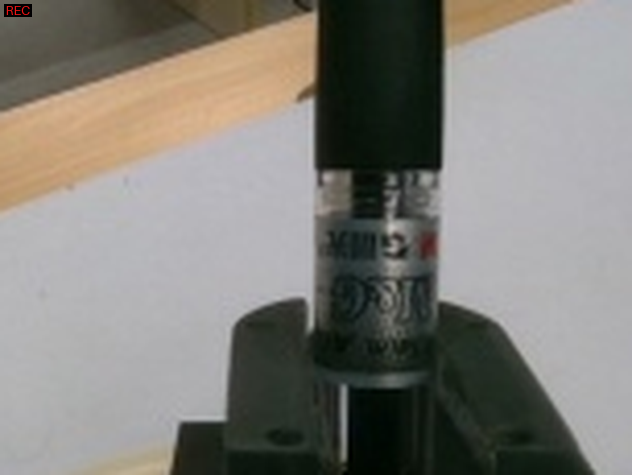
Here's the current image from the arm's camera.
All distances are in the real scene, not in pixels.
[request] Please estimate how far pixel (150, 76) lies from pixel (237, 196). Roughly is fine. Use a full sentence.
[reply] Measured point to point, pixel (150, 76) and pixel (237, 196) are 13cm apart.
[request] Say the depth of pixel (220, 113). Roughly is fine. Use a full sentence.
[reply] From the lens, pixel (220, 113) is about 42cm away.
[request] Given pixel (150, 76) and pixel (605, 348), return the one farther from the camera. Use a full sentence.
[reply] Comparing pixel (605, 348) and pixel (150, 76), the more distant object is pixel (150, 76).
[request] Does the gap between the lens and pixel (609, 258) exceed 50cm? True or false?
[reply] False.
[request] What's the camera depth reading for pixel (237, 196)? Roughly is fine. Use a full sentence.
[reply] Along the camera's viewing axis, pixel (237, 196) is 33cm out.
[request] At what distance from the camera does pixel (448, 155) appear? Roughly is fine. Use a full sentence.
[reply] From the lens, pixel (448, 155) is about 36cm away.
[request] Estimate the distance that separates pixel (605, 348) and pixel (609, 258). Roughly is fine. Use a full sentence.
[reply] The actual distance between pixel (605, 348) and pixel (609, 258) is close to 5cm.
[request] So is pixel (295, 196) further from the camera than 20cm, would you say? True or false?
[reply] True.
